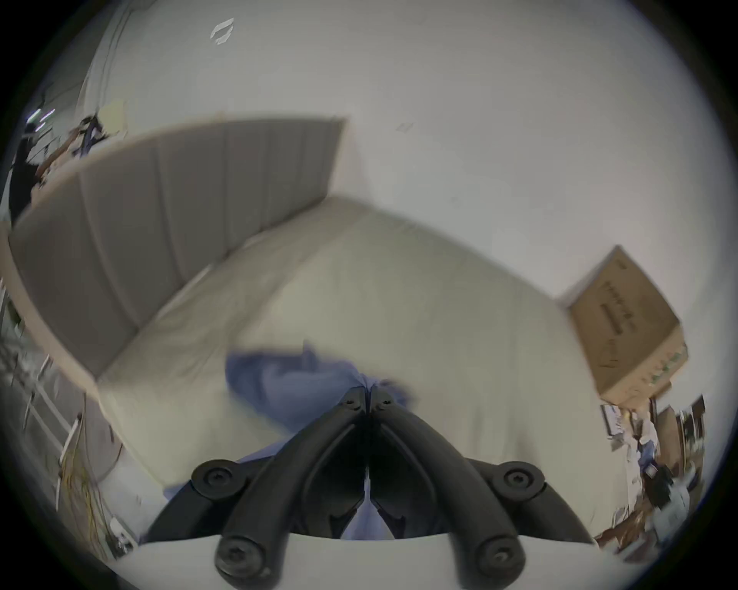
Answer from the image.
(1) Guess how far the surface at (395, 363) is from the lens. Roughly is fine. Answer in a sentence.
Solution: Seen from the camera, the surface at (395, 363) lies at a depth of 45 centimeters.
(2) Quick check: how far is the surface at (463, 314) from the surface at (343, 120)? Roughly is fine. Answer in a sentence.
Solution: The real-world distance between the surface at (463, 314) and the surface at (343, 120) is approximately 98 centimeters.
(3) nearer the camera? the surface at (530, 253) or the surface at (366, 287)
Answer in a sentence.
Solution: Looking at the surface at (530, 253) and the surface at (366, 287), what sits nearer the lens is the surface at (366, 287).
